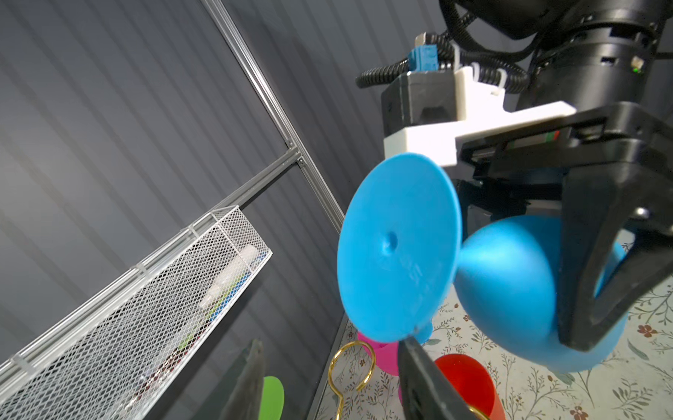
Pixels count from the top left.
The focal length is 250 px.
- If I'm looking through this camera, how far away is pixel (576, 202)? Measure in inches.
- 4.5 in from the camera.
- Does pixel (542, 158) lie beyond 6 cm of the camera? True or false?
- true
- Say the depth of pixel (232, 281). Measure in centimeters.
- Looks like 42.4 cm.
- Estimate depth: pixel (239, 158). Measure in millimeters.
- Depth: 629 mm.
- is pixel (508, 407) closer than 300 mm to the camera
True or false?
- false
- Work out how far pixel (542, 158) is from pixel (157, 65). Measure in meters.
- Close to 0.666 m.
